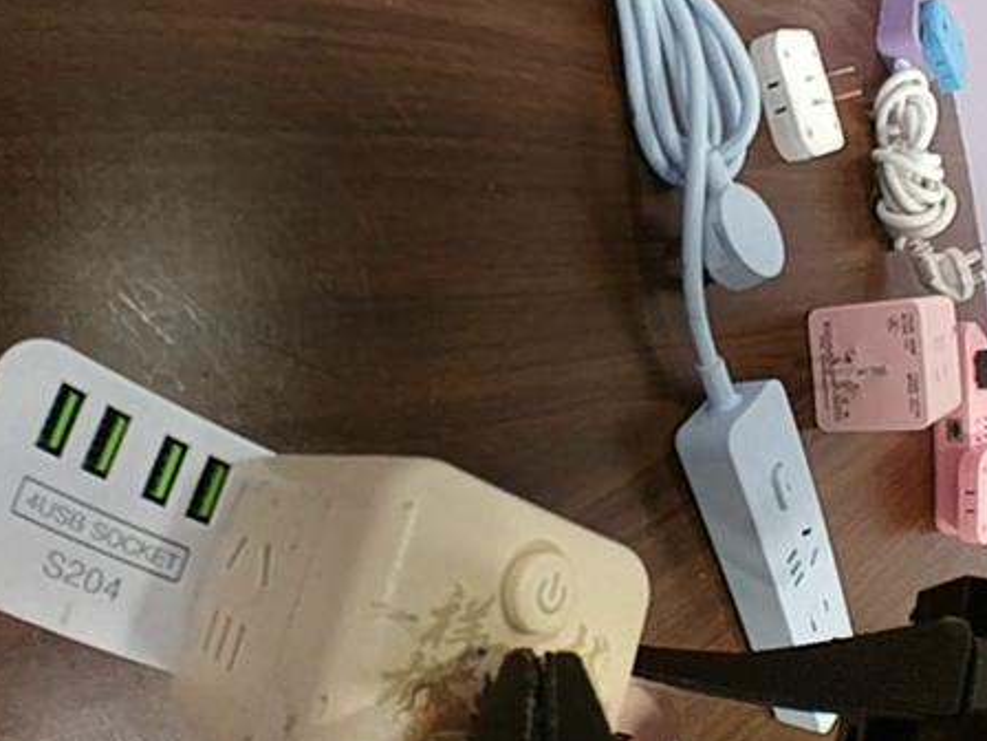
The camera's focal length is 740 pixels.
### To approach the pink adapter at (886, 369) from its side facing toward the gripper, should you come in from the right or left, in the camera's view?
left

### From the camera's view, is it false that the blue power strip at (769, 519) is to the right of the gripper?
no

### Which side of the image is free of the blue power strip at (769, 519), left or right?
left

